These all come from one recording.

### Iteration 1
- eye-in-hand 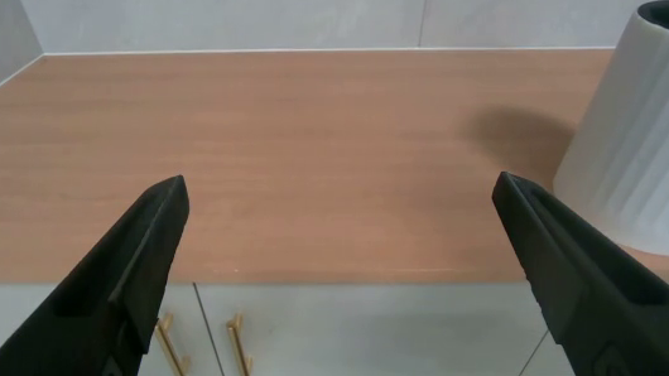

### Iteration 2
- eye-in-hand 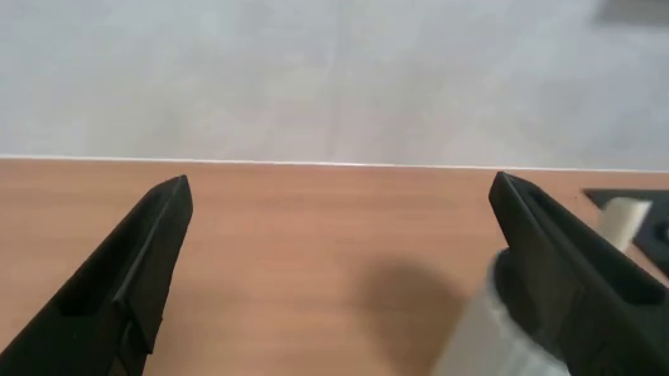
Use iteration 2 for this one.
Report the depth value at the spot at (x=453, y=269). 0.654 meters.
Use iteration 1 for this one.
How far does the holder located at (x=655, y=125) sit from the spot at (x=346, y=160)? 0.316 meters.
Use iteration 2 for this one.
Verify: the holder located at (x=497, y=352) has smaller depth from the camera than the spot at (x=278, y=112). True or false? True.
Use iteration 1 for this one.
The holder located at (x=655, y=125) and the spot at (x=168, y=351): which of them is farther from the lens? The spot at (x=168, y=351).
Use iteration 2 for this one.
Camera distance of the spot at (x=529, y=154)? 0.910 meters.
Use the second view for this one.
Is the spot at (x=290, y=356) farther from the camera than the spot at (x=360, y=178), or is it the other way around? The spot at (x=360, y=178).
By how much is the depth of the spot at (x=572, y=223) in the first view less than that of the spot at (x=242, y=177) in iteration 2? 0.661 meters.
